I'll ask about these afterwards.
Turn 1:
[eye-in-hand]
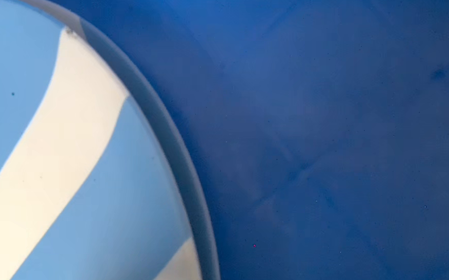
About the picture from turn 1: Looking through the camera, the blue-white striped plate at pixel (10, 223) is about 0.11 m away.
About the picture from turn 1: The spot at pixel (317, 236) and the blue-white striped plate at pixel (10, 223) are 0.10 m apart.
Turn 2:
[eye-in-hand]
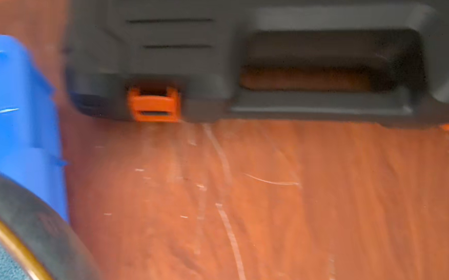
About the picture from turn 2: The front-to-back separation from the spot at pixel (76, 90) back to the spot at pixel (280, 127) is 0.08 m.
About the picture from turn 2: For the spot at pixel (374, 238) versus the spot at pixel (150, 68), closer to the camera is the spot at pixel (150, 68).
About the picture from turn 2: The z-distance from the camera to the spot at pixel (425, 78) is 0.27 m.
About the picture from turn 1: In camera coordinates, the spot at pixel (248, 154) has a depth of 0.11 m.
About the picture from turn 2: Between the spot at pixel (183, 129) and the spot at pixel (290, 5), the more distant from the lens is the spot at pixel (183, 129).
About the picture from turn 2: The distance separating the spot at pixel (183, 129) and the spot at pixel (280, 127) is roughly 0.08 m.
